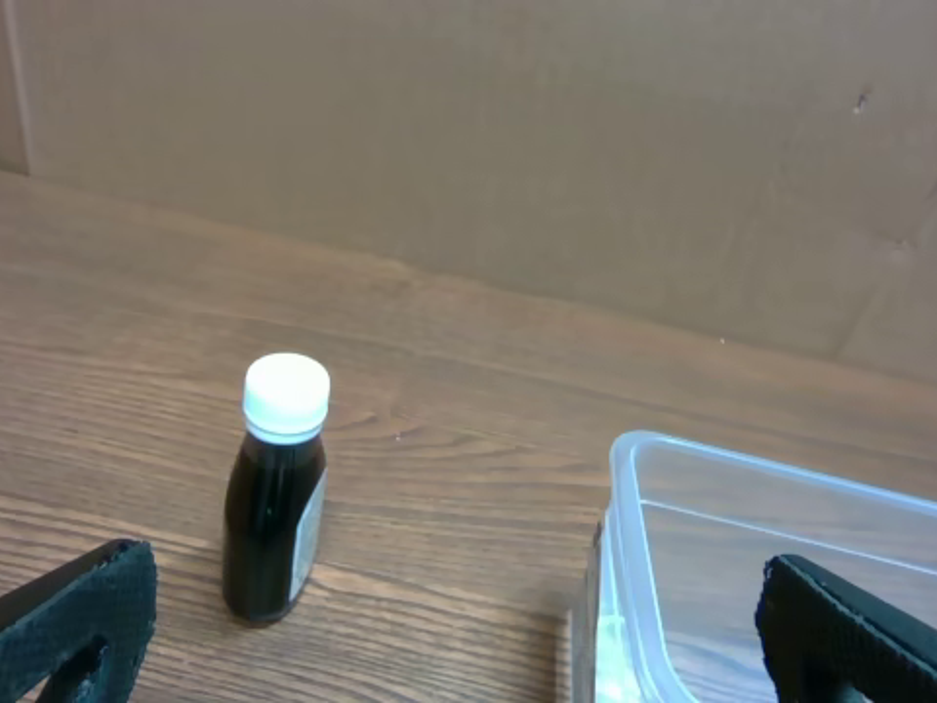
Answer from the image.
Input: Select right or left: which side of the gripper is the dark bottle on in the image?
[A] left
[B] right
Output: A
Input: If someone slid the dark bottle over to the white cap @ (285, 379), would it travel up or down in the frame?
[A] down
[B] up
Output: B
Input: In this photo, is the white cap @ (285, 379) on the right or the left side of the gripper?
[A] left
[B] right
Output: A
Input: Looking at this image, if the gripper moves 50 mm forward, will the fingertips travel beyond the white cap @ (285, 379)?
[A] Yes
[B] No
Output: B
